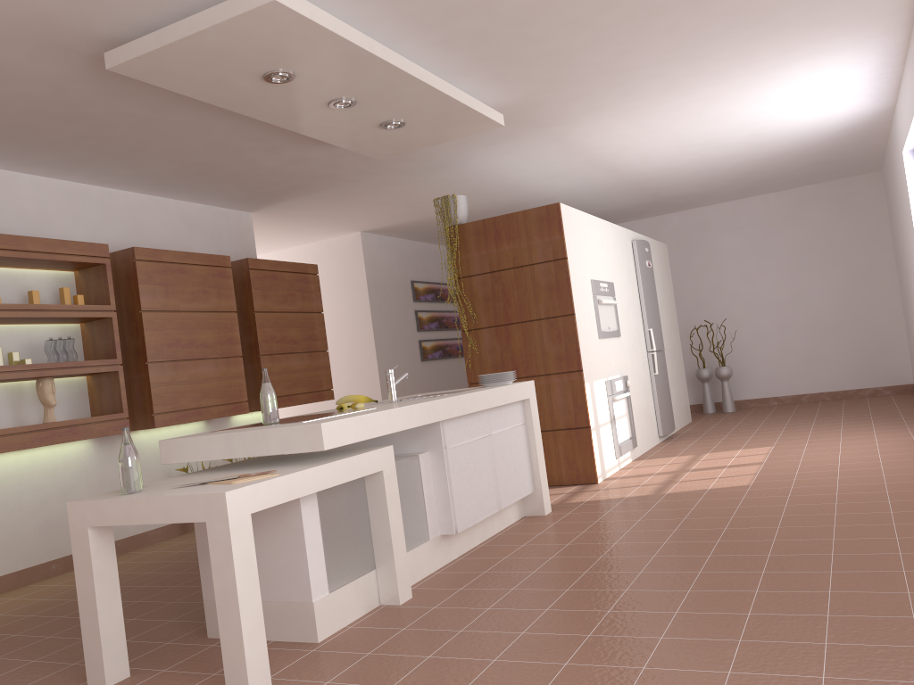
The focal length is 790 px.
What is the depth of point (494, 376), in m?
4.694
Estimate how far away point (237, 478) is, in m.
2.769
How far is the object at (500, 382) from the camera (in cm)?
470.3
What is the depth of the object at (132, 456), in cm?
291.9
